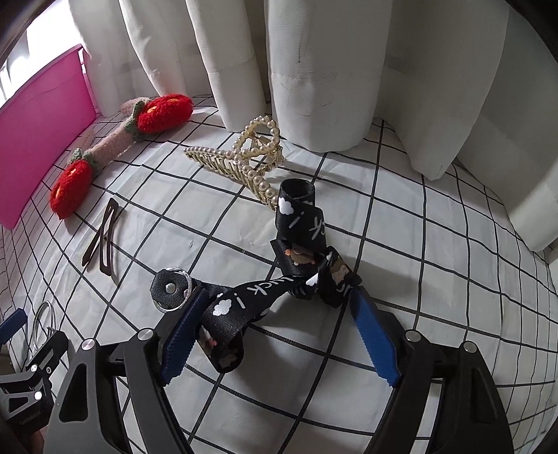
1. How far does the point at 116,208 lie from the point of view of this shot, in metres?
0.154
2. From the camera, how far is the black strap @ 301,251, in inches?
4.2
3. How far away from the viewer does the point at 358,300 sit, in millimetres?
99
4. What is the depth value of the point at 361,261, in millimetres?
128
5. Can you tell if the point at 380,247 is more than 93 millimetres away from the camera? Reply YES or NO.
YES
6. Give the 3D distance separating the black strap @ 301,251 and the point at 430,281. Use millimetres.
94
